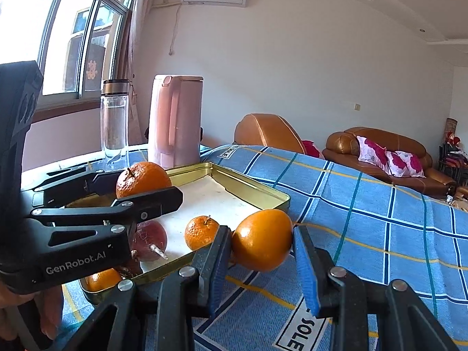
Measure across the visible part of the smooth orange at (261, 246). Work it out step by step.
Actual span ≈ 3.6 cm
Endpoints: (261, 271), (262, 210)
Apparent span = sqrt((262 - 261)^2 + (271 - 210)^2) = 61 px
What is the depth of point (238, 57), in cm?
220.2
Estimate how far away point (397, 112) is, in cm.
269.0
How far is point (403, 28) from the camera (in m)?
2.18
